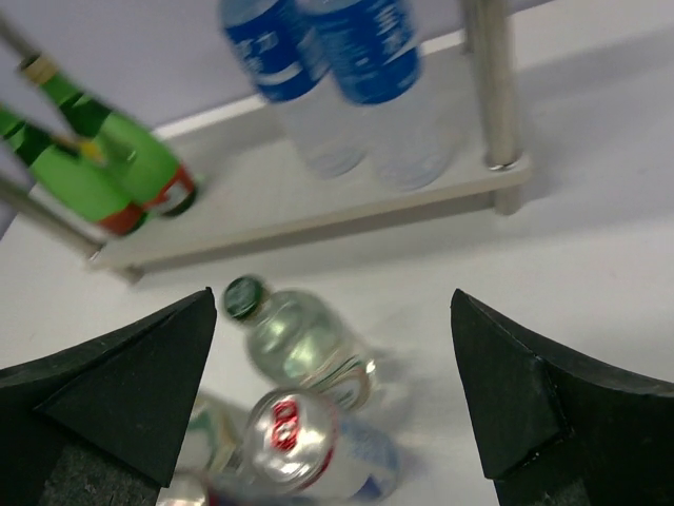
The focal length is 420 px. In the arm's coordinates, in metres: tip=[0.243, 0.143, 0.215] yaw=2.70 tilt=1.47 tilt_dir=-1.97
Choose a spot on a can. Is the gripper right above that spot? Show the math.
Can: pixel (308, 448)
Where the gripper would land: (445, 420)
Error right in the picture ≈ -0.045 m
Error up in the picture ≈ -0.035 m
Picture right, in the arm's axes = (cos(yaw), sin(yaw)) = (cos(2.70), sin(2.70)) = (-0.904, 0.427)
Picture up, in the arm's axes = (-sin(yaw), cos(yaw)) = (-0.427, -0.904)
Move = error right · picture right + error up · picture up = -0.045 · (-0.904, 0.427) + (-0.035) · (-0.427, -0.904) = (0.056, 0.012) m
Target = tip + move = (0.243, 0.143) + (0.056, 0.012) = (0.299, 0.155) m
Length of the move = √(0.056² + 0.012²) = 0.057 m
Lined up (within 0.02 m)? 0.057 ≥ 0.02, so no
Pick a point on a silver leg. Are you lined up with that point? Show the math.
Silver leg: pixel (492, 41)
Where the gripper would land: (445, 420)
Error right in the picture ≈ 0.086 m
Error up in the picture ≈ 0.179 m
Picture right, in the arm's axes = (cos(yaw), sin(yaw)) = (cos(2.70), sin(2.70)) = (-0.904, 0.427)
Picture up, in the arm's axes = (-sin(yaw), cos(yaw)) = (-0.427, -0.904)
Move = error right · picture right + error up · picture up = 0.086 · (-0.904, 0.427) + 0.179 · (-0.427, -0.904) = (-0.154, -0.125) m
Target = tip + move = (0.243, 0.143) + (-0.154, -0.125) = (0.089, 0.018) m
Length of the move = √((-0.154)² + (-0.125)²) = 0.198 m
Lined up (within 0.02 m)? 0.198 ≥ 0.02, so no
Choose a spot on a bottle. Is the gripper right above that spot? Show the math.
Bottle: pixel (365, 36)
Where the gripper would land: (445, 420)
Error right in the picture ≈ 0.016 m, ignoring height (the point only appears left of the landing spot because of the viewpoint)
Error up in the picture ≈ 0.177 m
Picture right, in the arm's axes = (cos(yaw), sin(yaw)) = (cos(2.70), sin(2.70)) = (-0.904, 0.427)
Picture up, in the arm's axes = (-sin(yaw), cos(yaw)) = (-0.427, -0.904)
Move = error right · picture right + error up · picture up = 0.016 · (-0.904, 0.427) + 0.177 · (-0.427, -0.904) = (-0.090, -0.153) m
Target = tip + move = (0.243, 0.143) + (-0.090, -0.153) = (0.153, -0.010) m
Length of the move = √((-0.090)² + (-0.153)²) = 0.178 m
Lined up (within 0.02 m)? 0.178 ≥ 0.02, so no
